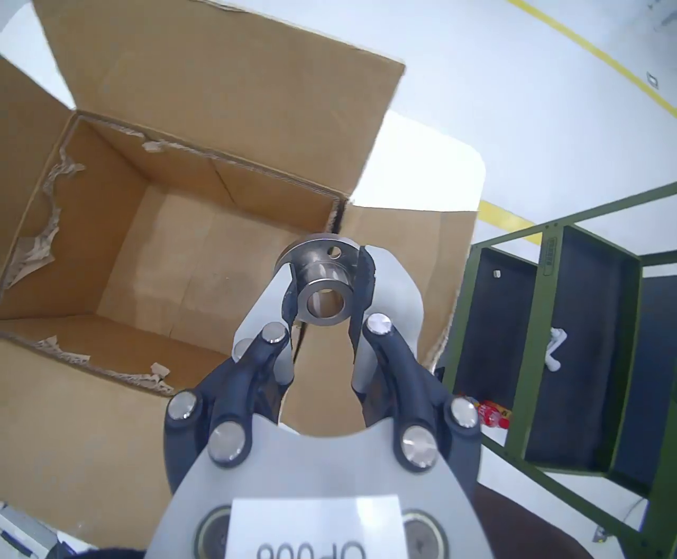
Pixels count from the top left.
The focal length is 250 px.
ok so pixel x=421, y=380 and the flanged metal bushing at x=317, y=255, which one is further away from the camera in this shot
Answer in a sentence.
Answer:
For pixel x=421, y=380 versus the flanged metal bushing at x=317, y=255, the deeper object is the flanged metal bushing at x=317, y=255.
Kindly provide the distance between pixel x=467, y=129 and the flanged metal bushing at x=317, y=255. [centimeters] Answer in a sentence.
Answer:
Pixel x=467, y=129 and the flanged metal bushing at x=317, y=255 sit about 142.5 cm from each other.
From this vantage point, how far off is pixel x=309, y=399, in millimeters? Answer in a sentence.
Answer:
Pixel x=309, y=399 is at a depth of 232 mm.
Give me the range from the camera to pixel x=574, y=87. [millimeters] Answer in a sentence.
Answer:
Relative to the camera, pixel x=574, y=87 sits at a depth of 1303 mm.
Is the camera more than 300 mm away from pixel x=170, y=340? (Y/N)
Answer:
Y
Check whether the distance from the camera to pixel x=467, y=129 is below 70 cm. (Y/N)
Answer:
N
